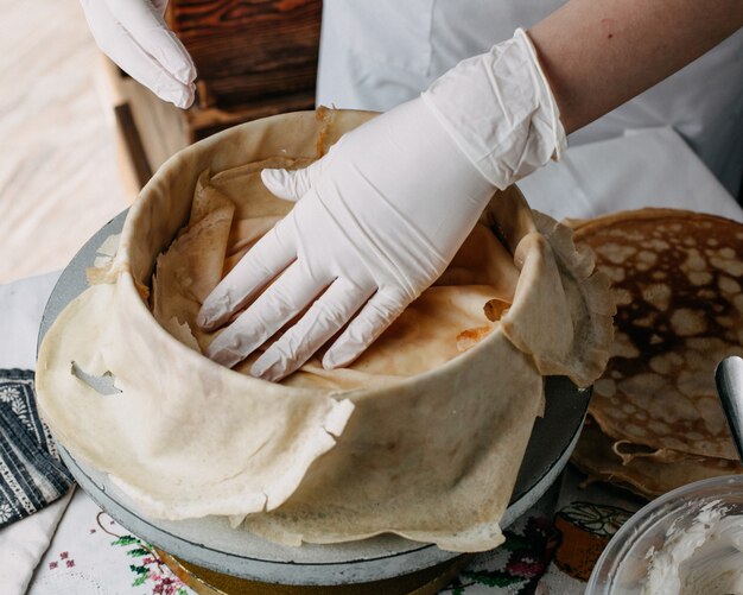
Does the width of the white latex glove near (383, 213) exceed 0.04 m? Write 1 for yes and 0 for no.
1
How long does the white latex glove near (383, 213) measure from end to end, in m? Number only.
0.220
